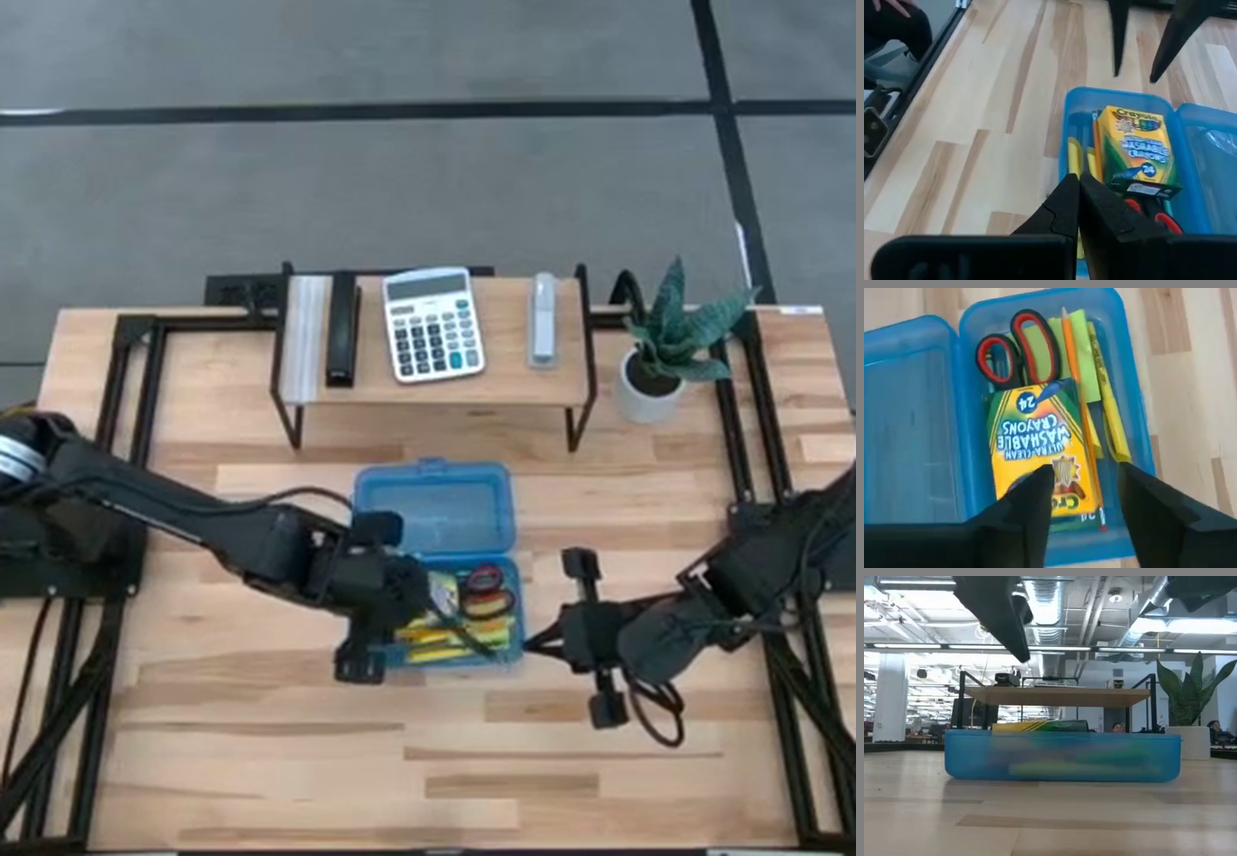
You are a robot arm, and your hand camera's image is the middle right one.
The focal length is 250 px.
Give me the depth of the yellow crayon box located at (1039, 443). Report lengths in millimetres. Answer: 180 mm
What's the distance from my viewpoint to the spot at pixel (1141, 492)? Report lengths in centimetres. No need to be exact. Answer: 8 cm
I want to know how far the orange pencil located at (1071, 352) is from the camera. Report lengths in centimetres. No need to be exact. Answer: 21 cm
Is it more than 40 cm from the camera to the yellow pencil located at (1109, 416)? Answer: no
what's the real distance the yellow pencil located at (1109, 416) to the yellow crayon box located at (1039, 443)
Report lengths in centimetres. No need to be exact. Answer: 7 cm
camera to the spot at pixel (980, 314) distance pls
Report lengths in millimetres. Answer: 214 mm
